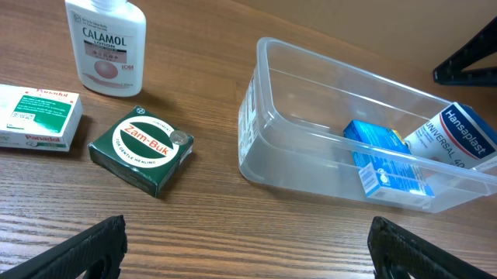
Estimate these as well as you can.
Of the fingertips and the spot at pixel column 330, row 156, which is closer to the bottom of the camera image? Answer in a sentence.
The fingertips are closer to the bottom edge than the spot at pixel column 330, row 156.
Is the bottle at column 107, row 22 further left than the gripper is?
Yes
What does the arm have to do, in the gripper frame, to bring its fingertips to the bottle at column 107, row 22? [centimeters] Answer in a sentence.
The hand-frame displacement from the fingertips to the bottle at column 107, row 22 is 11.7cm left, 6.9cm up and 15.8cm forward.
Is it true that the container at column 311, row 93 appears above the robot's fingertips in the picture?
Yes.
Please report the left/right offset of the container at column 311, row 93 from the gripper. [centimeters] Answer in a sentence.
Laterally, the container at column 311, row 93 lies away from the gripper tips by 8.1cm right.
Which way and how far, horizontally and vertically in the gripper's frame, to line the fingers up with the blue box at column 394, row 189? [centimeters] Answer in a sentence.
Aligning the claw with the blue box at column 394, row 189 in the gripper frame takes 16.2cm right and 10.0cm down.
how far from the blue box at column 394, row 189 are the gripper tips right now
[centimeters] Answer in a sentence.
The distance from the fingertips to the blue box is 24.6cm.
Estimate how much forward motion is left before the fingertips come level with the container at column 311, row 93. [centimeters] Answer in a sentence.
The along-axis distance from the fingertips to the container at column 311, row 93 works out to 24.8cm.
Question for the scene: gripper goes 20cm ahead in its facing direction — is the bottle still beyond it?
No
